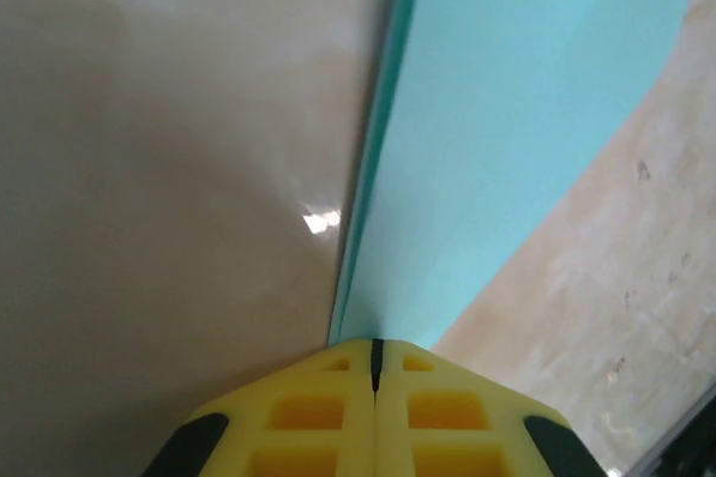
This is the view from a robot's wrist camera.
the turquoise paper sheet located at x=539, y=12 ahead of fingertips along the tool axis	1.0 inches
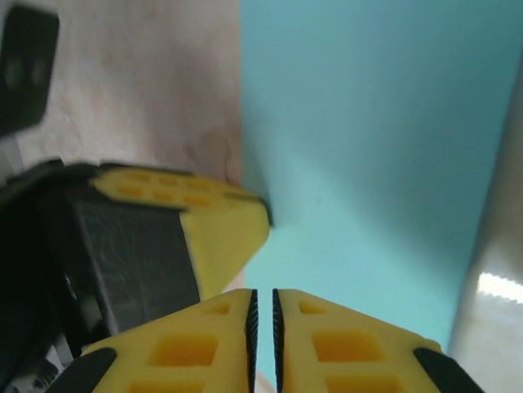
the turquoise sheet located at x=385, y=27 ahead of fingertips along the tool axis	1.5 inches
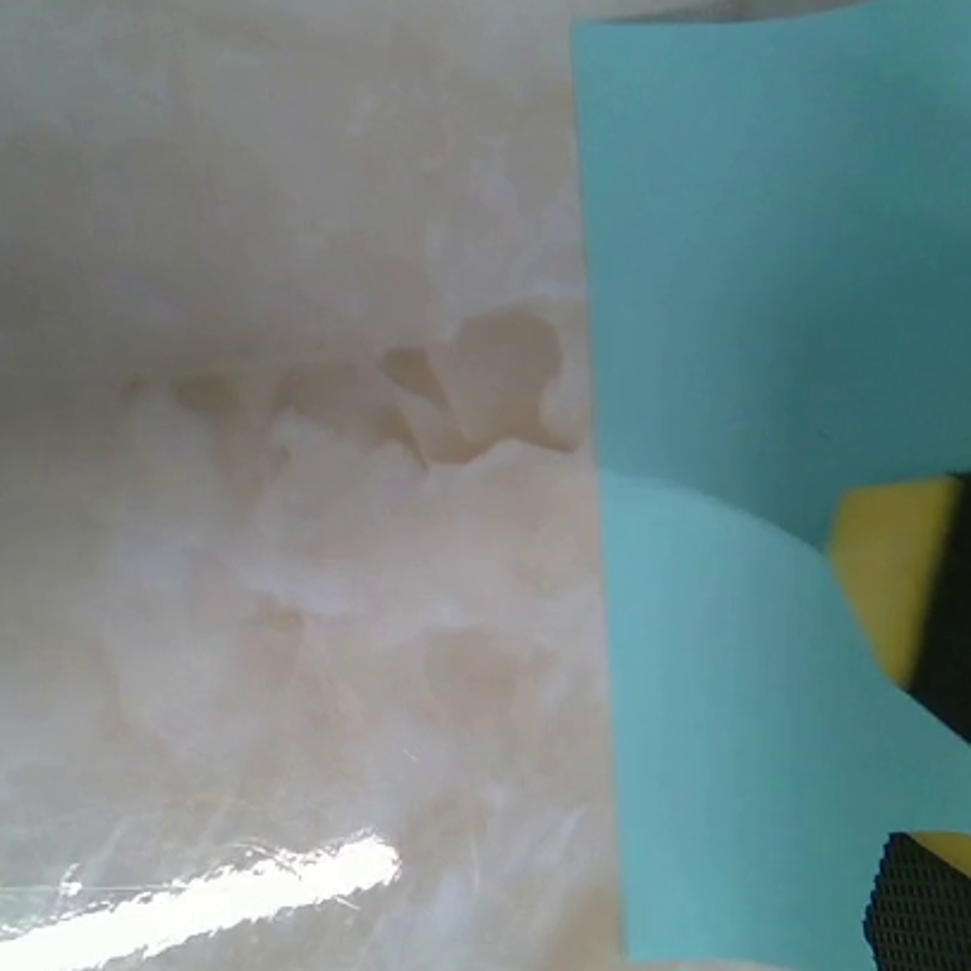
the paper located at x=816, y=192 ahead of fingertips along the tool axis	6.1 inches
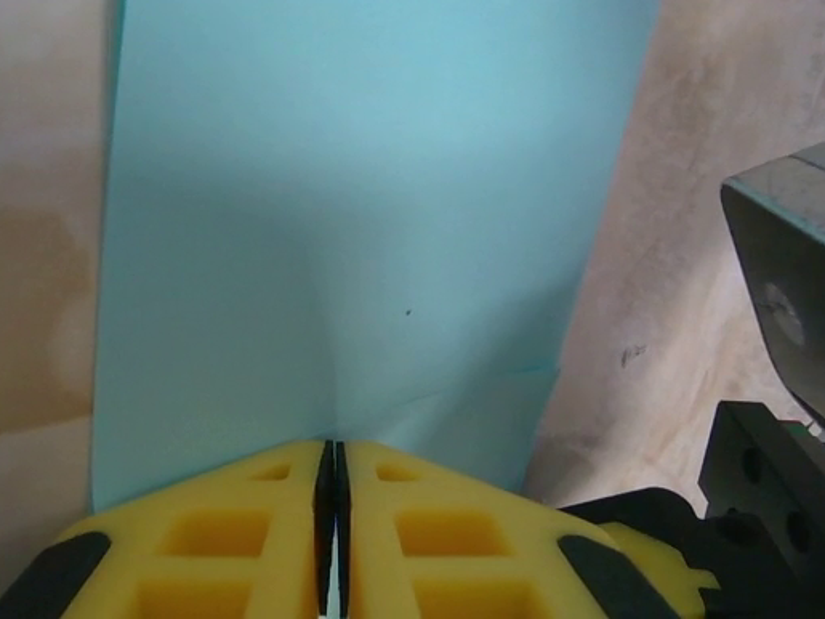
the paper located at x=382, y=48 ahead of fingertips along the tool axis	0.5 inches
